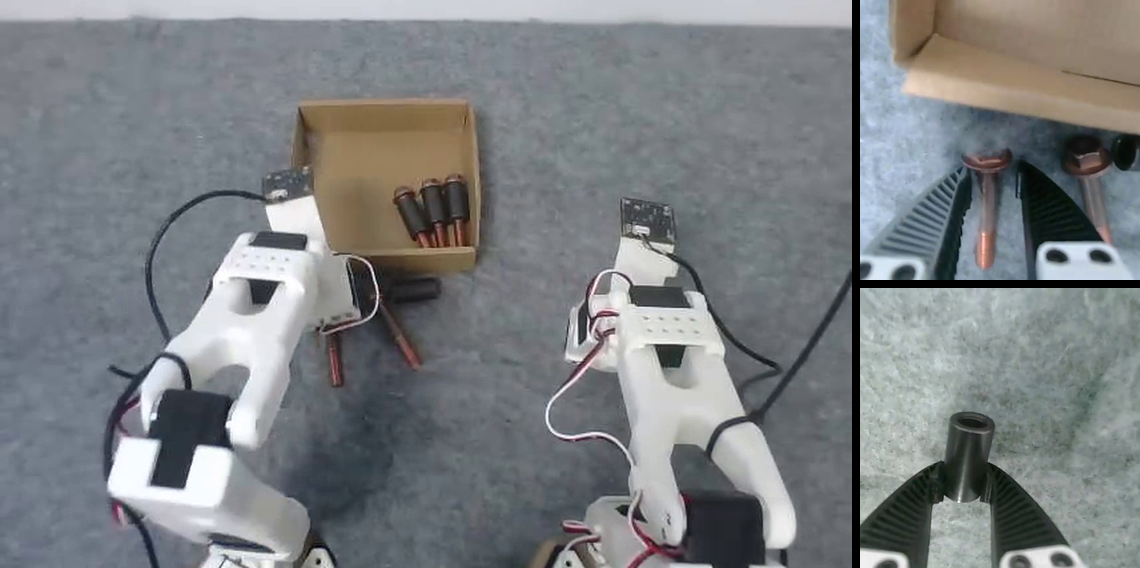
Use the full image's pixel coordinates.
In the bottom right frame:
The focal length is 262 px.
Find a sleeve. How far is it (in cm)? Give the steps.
Pixel: (967, 450)
Edges: (960, 502), (974, 412)
Span in the image = sqrt((974 - 960)**2 + (502 - 412)**2) = 91 px
Real span ~ 3.8 cm
Distance = focal length * real span / span in the image = 262 * 3.8 / 91 = 10.9 cm
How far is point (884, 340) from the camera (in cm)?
11.9
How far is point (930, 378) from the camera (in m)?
0.123
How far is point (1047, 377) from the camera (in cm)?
12.0
